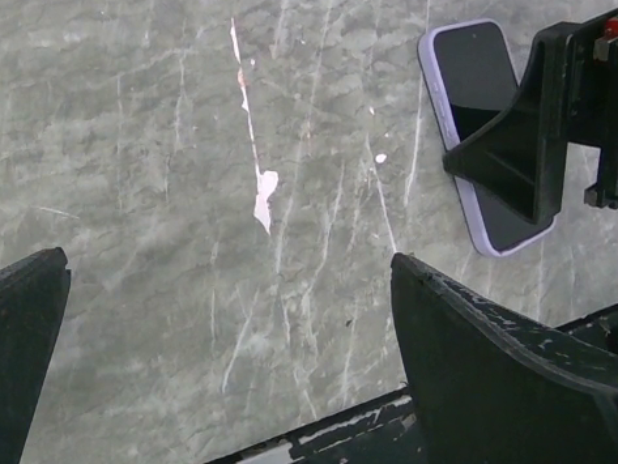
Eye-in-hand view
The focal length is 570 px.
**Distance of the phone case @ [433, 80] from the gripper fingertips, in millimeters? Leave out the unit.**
260

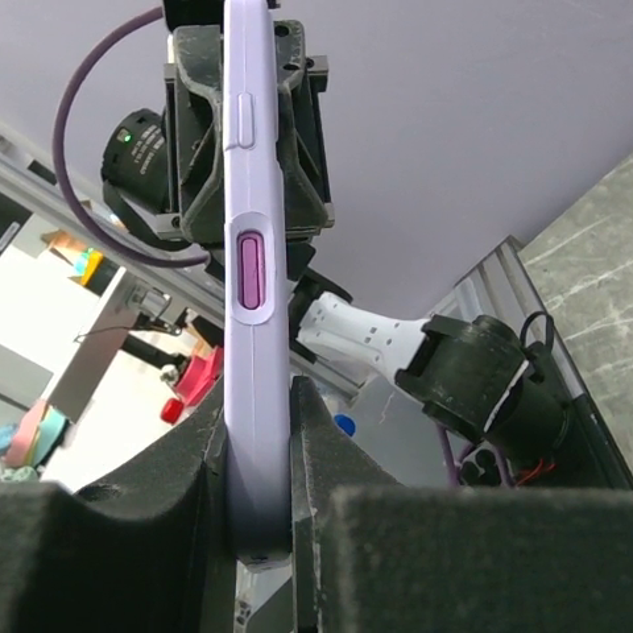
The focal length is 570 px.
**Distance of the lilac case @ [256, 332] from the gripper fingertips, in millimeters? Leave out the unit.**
41

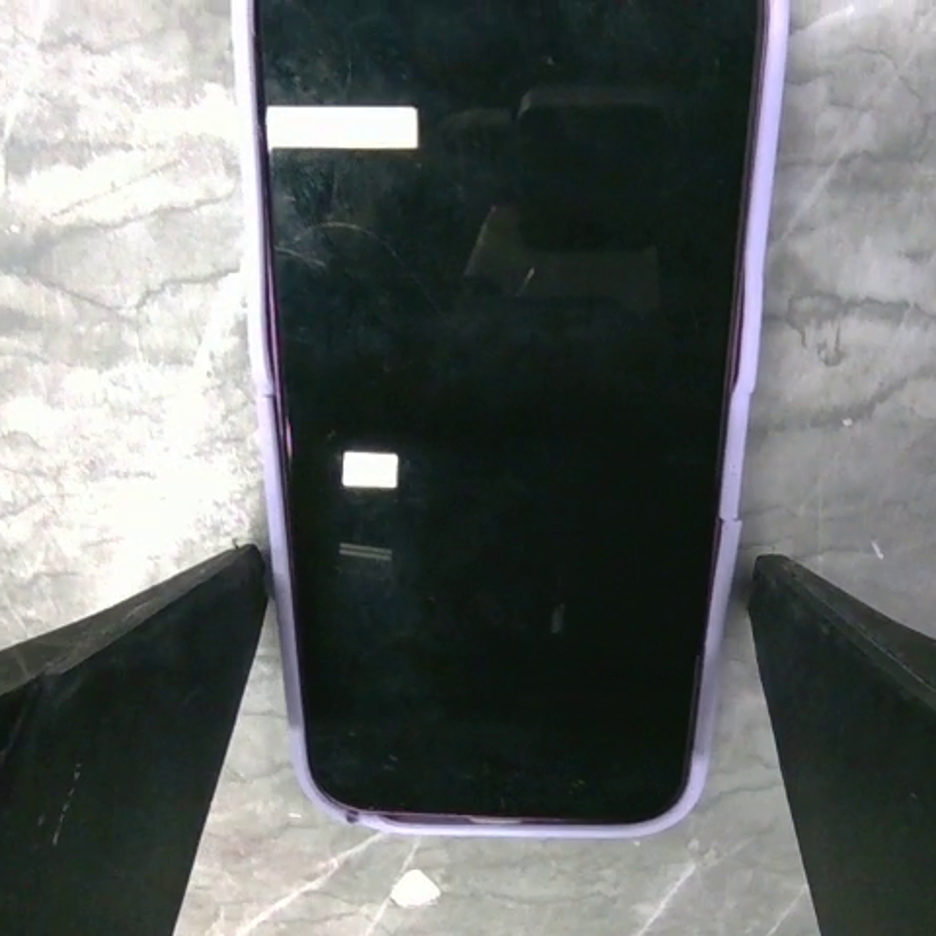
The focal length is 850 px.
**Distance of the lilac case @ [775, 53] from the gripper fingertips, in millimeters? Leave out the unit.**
92

